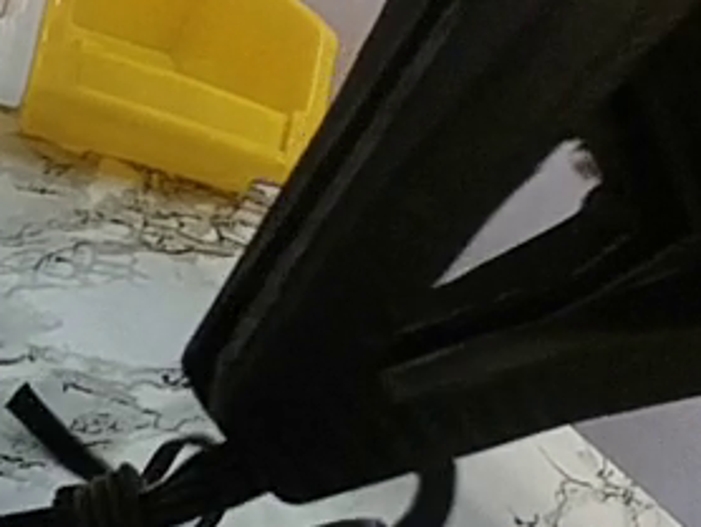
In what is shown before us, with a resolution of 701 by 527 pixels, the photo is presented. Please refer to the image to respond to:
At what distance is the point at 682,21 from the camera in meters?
0.069

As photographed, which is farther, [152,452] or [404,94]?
[152,452]

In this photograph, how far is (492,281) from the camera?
9.8 centimetres

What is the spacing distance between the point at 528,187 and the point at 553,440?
11.2 cm

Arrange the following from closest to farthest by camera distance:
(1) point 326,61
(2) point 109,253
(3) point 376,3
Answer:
(2) point 109,253, (1) point 326,61, (3) point 376,3

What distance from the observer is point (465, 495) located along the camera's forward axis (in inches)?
10.64

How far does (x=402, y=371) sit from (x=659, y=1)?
42 millimetres

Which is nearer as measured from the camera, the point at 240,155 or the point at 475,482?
the point at 475,482

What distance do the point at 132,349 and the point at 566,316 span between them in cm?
17.5

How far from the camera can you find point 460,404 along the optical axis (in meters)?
0.082

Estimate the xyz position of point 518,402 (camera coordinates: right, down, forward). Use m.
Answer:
(0.017, 0.013, 0.083)

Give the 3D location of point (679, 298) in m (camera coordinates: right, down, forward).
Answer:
(0.035, 0.003, 0.087)

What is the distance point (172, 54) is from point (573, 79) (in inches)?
16.21

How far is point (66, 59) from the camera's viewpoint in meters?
0.280

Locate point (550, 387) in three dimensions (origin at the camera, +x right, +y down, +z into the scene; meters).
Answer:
(0.020, 0.012, 0.083)

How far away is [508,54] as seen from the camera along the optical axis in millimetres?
70

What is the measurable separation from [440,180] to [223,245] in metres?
0.250

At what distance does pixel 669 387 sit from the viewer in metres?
0.086

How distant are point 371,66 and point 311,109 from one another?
26.1 cm

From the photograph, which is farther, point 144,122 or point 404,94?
point 144,122

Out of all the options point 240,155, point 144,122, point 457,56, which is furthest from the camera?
point 240,155

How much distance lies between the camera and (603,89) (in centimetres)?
7.0

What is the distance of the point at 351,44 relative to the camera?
0.431 m
